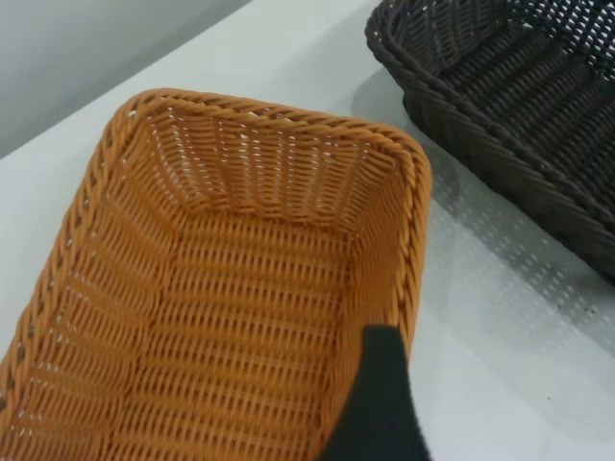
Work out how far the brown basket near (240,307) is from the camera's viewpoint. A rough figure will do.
Approximately 38 cm.
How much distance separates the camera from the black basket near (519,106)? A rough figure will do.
Approximately 45 cm.
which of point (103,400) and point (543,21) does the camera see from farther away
Point (543,21).
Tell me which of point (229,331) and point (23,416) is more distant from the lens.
Point (229,331).
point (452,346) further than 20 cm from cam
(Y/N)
Y.
